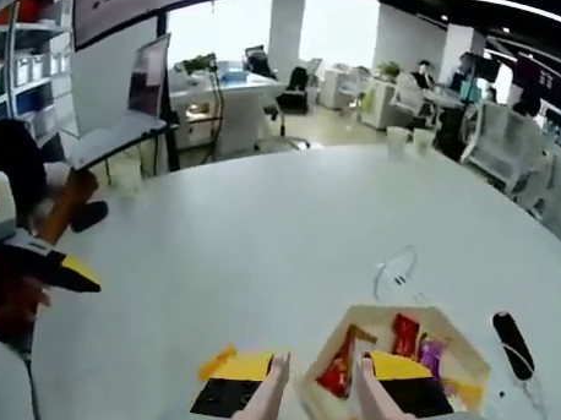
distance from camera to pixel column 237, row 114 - 2.37 meters
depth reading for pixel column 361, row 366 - 0.09 meters
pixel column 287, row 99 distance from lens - 2.13 meters
